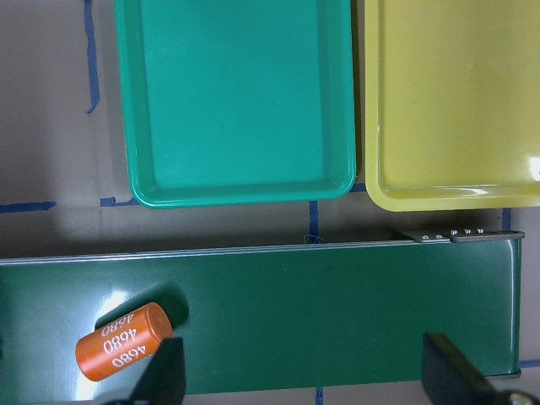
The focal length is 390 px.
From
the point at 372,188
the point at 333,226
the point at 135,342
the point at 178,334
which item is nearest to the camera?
the point at 135,342

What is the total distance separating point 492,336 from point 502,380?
54 millimetres

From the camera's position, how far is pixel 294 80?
44.8 centimetres

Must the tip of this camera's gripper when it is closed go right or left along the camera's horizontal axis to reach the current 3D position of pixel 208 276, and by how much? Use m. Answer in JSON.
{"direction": "left", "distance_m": 0.076}

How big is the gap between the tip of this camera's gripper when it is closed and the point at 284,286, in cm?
24.5

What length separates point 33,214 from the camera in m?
0.46

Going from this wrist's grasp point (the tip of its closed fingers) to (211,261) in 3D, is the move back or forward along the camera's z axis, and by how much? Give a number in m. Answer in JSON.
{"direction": "forward", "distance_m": 0.239}

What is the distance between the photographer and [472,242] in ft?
1.33

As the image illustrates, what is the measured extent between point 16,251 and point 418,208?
1.542 ft

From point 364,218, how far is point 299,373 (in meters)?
0.19

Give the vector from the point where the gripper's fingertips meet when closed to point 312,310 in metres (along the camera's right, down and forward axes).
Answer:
(0.031, 0.055, 0.247)

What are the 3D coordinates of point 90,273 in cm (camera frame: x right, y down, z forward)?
(-18.3, 7.2, 39.7)

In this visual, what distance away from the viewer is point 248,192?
44.4 centimetres

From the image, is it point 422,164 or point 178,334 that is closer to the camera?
point 178,334

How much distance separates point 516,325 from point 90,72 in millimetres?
541

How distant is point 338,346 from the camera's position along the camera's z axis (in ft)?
1.35

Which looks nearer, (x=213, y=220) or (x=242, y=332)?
(x=242, y=332)

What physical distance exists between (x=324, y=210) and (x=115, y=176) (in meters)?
0.25

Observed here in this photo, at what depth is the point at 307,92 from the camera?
0.45 metres

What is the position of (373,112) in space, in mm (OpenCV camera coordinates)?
(111, -98, 429)

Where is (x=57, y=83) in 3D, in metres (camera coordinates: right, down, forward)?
(-0.241, -0.134, 0.441)

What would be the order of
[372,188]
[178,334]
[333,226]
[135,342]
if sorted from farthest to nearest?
1. [333,226]
2. [372,188]
3. [178,334]
4. [135,342]

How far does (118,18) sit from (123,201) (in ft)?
0.65

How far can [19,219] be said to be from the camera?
0.46 meters

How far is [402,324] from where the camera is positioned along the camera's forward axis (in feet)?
1.35

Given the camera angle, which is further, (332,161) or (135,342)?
(332,161)

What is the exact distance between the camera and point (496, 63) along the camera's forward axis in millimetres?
454
